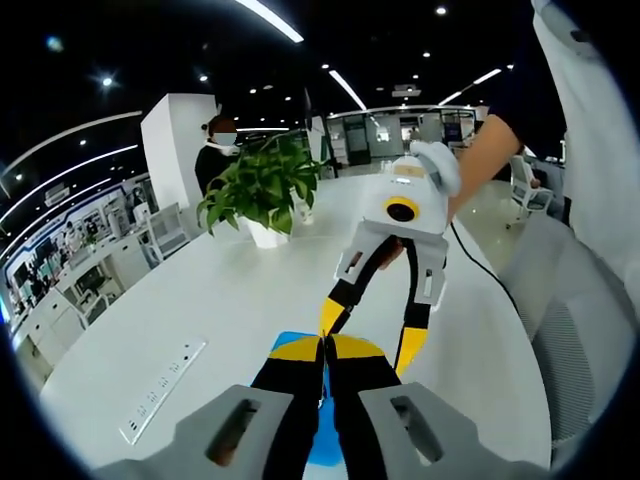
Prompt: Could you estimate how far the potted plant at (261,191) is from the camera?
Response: About 21.0 inches.

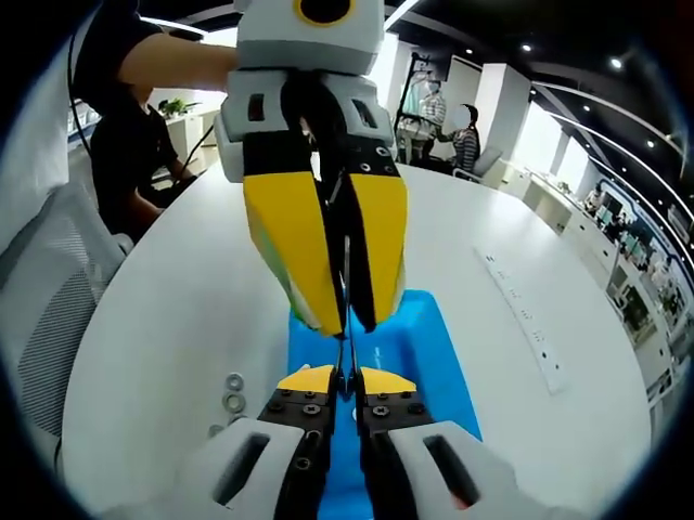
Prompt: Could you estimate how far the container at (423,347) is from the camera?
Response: About 7.4 inches.

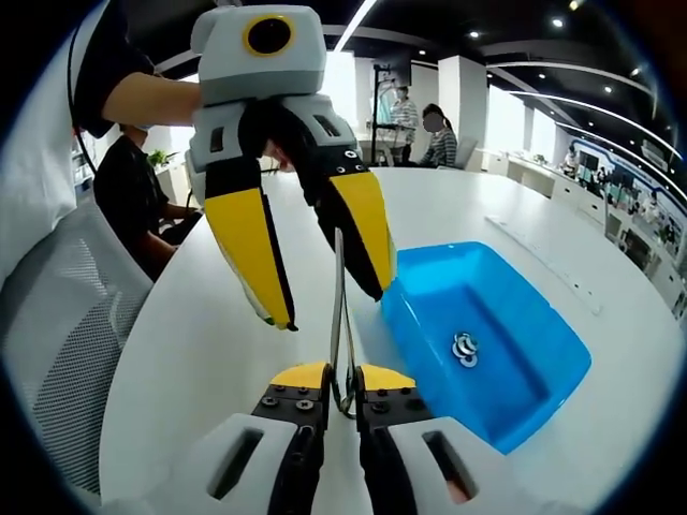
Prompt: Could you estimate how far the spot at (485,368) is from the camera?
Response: About 5.5 inches.

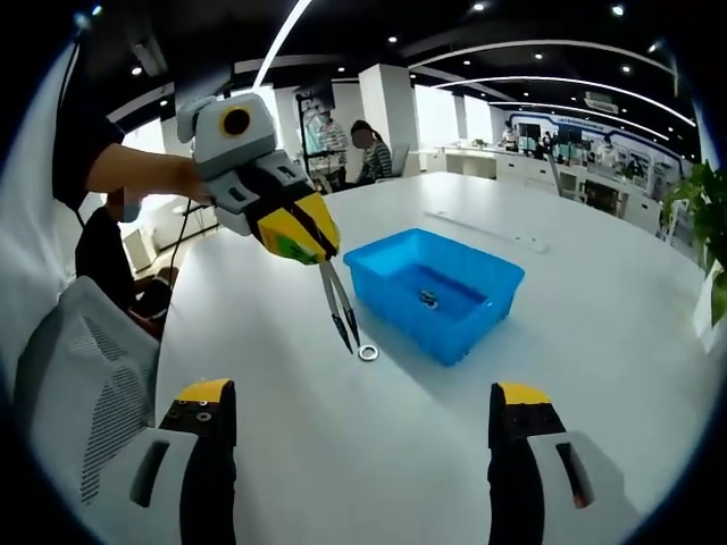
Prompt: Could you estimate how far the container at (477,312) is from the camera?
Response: About 6.4 inches.

